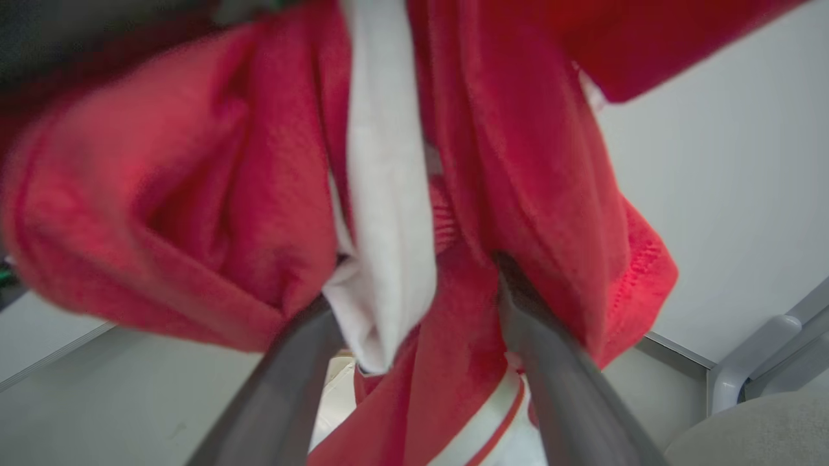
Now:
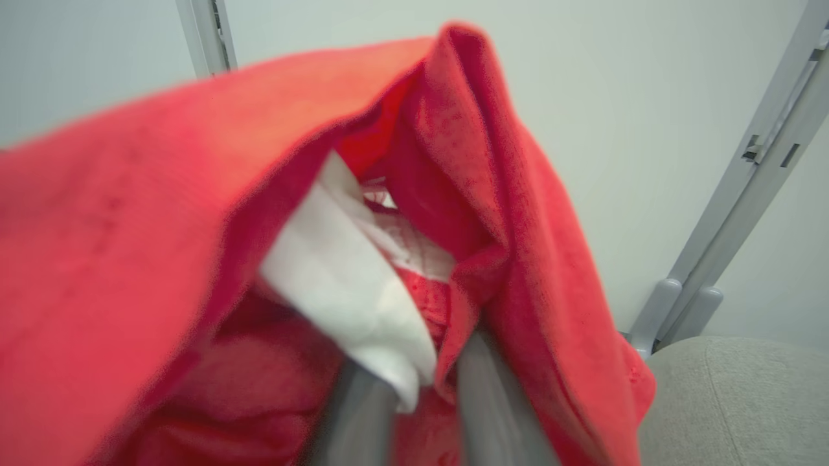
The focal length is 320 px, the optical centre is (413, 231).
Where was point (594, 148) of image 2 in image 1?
[742, 149]
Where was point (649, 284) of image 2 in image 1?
[760, 319]
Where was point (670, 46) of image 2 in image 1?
out of view
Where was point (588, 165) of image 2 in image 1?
[728, 167]
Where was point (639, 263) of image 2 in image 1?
[757, 291]
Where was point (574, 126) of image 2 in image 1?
[723, 118]
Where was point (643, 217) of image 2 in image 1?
[779, 240]
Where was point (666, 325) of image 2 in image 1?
[767, 365]
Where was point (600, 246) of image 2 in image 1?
[714, 263]
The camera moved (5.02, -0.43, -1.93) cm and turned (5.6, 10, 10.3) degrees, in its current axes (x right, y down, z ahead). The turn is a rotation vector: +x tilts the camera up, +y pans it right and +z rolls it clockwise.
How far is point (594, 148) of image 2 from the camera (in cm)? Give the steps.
Match in image 1: (742, 149)
Lens distortion: too large to triangulate
Estimated depth ~ 52.4 cm
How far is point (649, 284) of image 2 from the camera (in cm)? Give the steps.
Match in image 1: (760, 319)
Lens distortion: too large to triangulate
Estimated depth ~ 59.8 cm
